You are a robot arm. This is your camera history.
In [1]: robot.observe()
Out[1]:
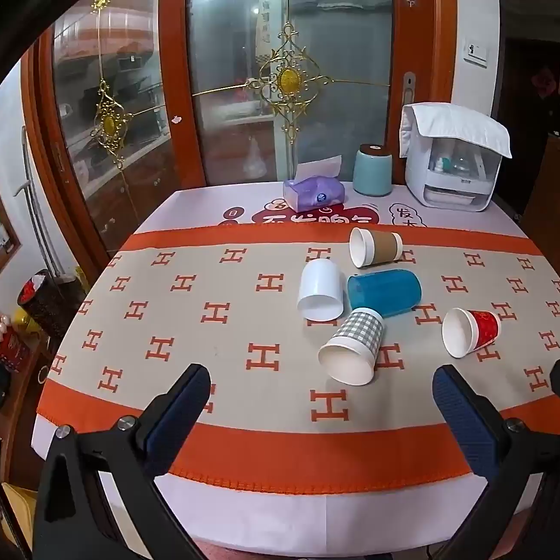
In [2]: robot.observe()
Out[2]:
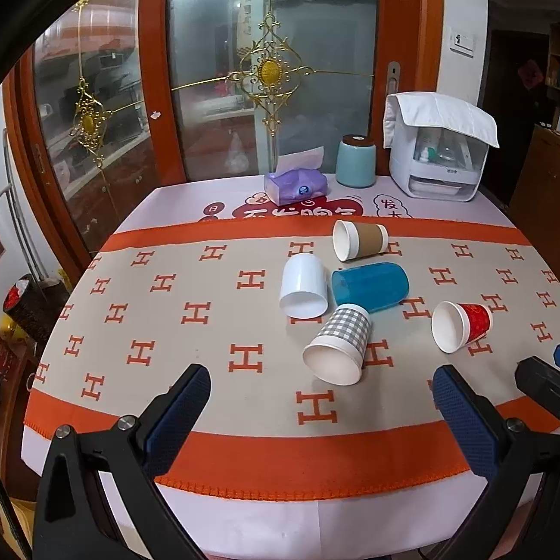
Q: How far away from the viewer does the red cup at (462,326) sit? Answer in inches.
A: 12.2 in
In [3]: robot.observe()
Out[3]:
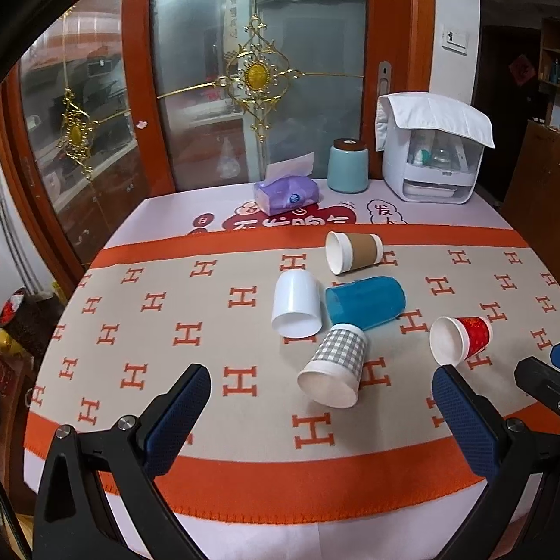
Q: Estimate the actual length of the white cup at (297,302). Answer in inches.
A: 3.9 in
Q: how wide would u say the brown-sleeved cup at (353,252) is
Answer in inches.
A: 2.4 in
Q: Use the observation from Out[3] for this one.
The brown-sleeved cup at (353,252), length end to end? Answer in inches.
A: 3.9 in
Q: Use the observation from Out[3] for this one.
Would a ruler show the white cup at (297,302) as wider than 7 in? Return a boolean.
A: false
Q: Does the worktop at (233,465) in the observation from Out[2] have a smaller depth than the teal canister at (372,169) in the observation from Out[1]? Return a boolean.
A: true
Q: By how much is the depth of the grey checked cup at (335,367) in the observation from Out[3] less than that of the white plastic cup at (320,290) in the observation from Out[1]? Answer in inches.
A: 3.9 in
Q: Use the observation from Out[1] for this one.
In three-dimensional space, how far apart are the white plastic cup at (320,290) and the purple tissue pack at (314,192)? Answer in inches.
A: 13.4 in
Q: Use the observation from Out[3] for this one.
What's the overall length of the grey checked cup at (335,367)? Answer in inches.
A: 4.0 in
